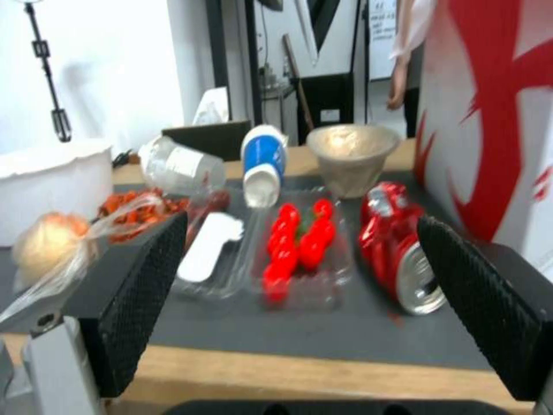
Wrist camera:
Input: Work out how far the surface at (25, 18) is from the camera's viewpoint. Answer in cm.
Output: 85.2 centimeters
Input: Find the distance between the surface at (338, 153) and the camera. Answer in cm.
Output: 55.5 centimeters
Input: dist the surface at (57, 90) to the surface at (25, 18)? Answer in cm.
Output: 16.6 centimeters
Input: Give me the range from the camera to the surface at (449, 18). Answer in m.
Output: 0.320 meters
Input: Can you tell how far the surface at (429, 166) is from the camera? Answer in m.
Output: 0.417 meters
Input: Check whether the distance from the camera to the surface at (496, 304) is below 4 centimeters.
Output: no
